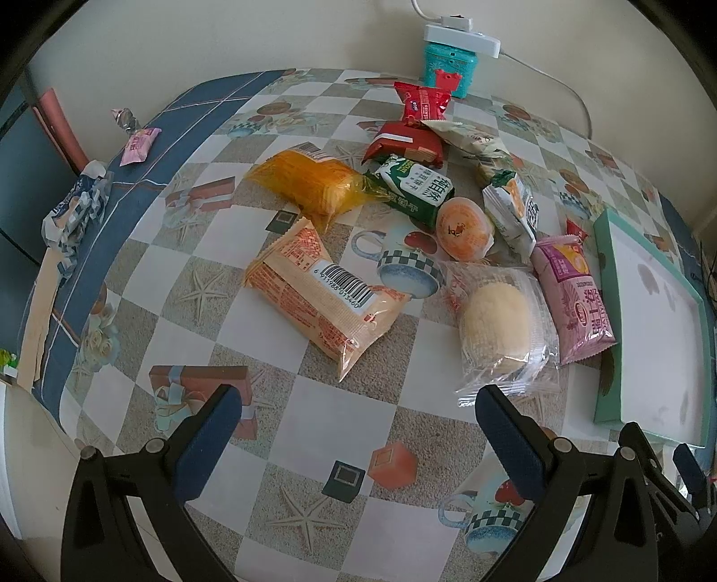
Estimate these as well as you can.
the desk at (296, 416) depth from viewpoint:
16.1 cm
estimated depth of the green-and-white packet at (414, 190):
20.0 cm
the point at (321, 98) to the point at (351, 253) depth separation:
11.0 cm
the point at (462, 262)-the point at (392, 321) closer to camera:
the point at (392, 321)
sensor-to-point at (273, 440) distance:
15.4 cm
the point at (428, 164) camera depth:
23.8 cm
viewer distance to the point at (503, 302):
14.6 cm
